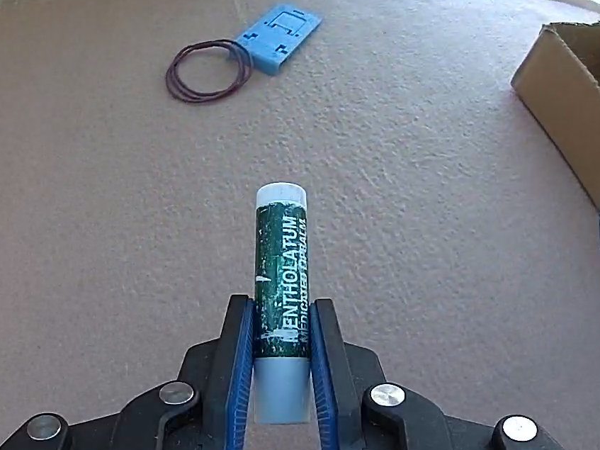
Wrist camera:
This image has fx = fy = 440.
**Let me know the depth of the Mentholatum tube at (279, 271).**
11.8 cm.

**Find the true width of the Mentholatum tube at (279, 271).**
1.5 cm.

